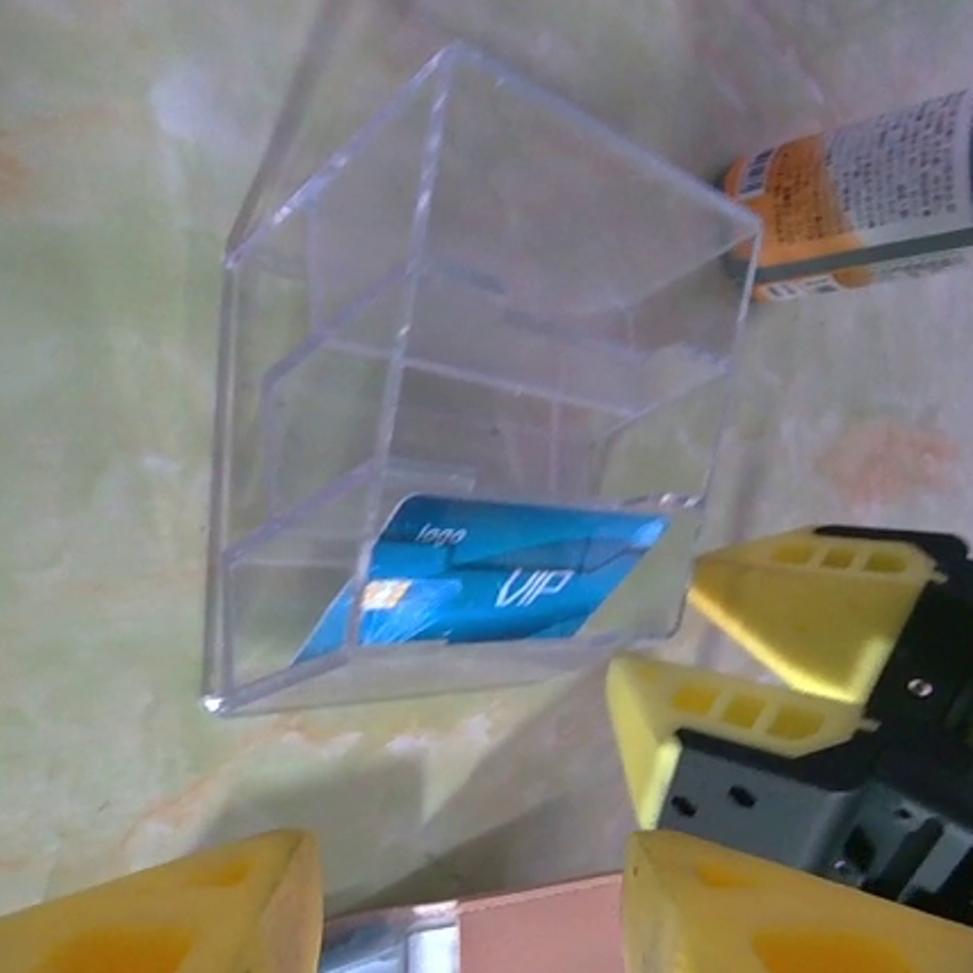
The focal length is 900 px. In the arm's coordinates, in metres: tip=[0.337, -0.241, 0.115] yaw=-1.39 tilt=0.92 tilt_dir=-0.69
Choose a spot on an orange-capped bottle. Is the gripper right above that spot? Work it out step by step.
Orange-capped bottle: pixel (917, 172)
Spot straight below the gripper: (90, 704)
Offset right in the picture ≈ 0.210 m
Offset up in the picture ≈ 0.146 m
Picture right, in the arm's axes = (cos(yaw), sin(yaw)) = (cos(-1.39), sin(-1.39)) = (0.180, -0.984)
Picture up, in the arm's axes = (-sin(yaw), cos(yaw)) = (0.984, 0.180)
Move = offset right × picture right + offset up × picture up = 0.210 × (0.180, -0.984) + 0.146 × (0.984, 0.180) = (0.181, -0.180) m
New position = tip + move = (0.337, -0.241) + (0.181, -0.180) = (0.518, -0.421) m
Distance to move = √(0.181² + (-0.180)²) = 0.255 m
Lined up (within 0.02 m)? 0.255 ≥ 0.02, so no
